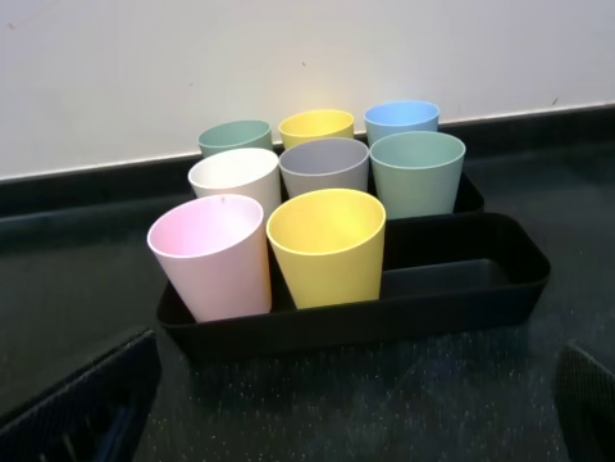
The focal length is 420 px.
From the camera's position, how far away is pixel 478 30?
433 millimetres

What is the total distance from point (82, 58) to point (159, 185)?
0.155 m

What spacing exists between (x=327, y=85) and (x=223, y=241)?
250 mm

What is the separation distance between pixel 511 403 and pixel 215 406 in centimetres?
18.1

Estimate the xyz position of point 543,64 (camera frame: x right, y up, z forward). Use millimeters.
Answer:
(267, 188, 450)

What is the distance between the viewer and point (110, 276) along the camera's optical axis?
1.334ft

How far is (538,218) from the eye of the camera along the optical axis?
382mm

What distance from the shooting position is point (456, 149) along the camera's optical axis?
1.109 ft

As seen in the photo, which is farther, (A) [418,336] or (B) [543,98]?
(B) [543,98]

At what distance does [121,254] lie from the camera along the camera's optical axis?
17.13 inches

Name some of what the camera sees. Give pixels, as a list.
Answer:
- black tray [496, 277]

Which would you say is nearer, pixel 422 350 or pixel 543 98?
pixel 422 350

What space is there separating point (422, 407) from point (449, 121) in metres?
0.355

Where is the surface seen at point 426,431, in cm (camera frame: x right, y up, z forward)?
(6.7, -11.3, 22.9)

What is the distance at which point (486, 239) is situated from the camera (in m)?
0.329

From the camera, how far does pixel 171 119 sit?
0.495 metres

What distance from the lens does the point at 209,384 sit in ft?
0.924
